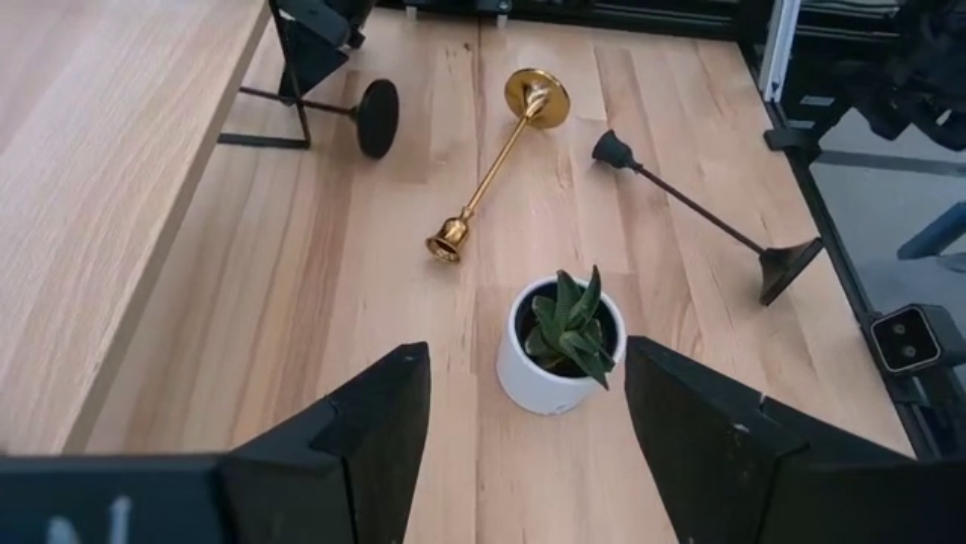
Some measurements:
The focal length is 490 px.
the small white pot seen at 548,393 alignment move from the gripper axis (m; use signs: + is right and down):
[0.03, 0.12]
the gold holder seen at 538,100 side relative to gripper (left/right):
right
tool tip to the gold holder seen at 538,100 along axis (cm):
39
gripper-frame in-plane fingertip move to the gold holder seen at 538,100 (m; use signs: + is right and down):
[0.04, -0.05]
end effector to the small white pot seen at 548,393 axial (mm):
173
